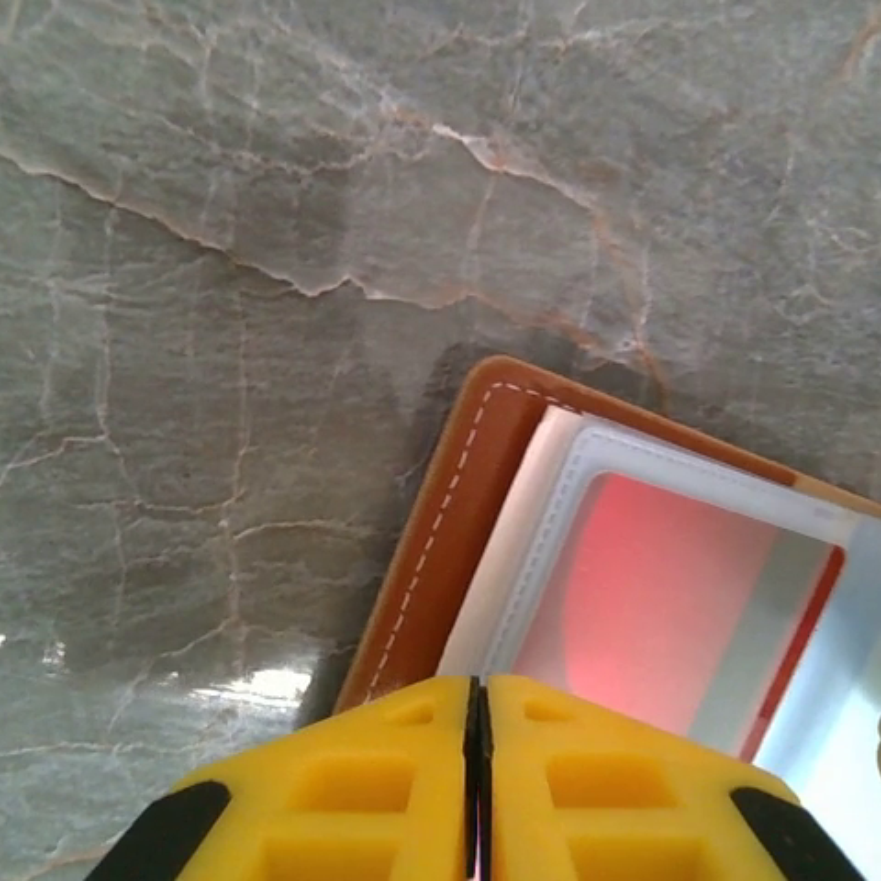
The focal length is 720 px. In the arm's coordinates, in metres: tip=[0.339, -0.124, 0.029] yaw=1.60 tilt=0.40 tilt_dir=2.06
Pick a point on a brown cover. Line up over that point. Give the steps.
Brown cover: at (507, 393)
Where the gripper would land: (454, 670)
Offset right in the picture ≈ 0.010 m
Offset up in the picture ≈ 0.039 m
Picture right, in the arm's axes = (cos(yaw), sin(yaw)) = (cos(1.60), sin(1.60)) = (-0.029, 1.000)
Picture up, in the arm's axes = (-sin(yaw), cos(yaw)) = (-1.000, -0.029)
Move = offset right × picture right + offset up × picture up = 0.010 × (-0.029, 1.000) + 0.039 × (-1.000, -0.029) = (-0.039, 0.009) m
Goal = tip + move = (0.339, -0.124) + (-0.039, 0.009) = (0.300, -0.115) m
Distance to move = √((-0.039)² + 0.009²) = 0.040 m
Lined up already (within 0.02 m)? 0.040 ≥ 0.02, so no
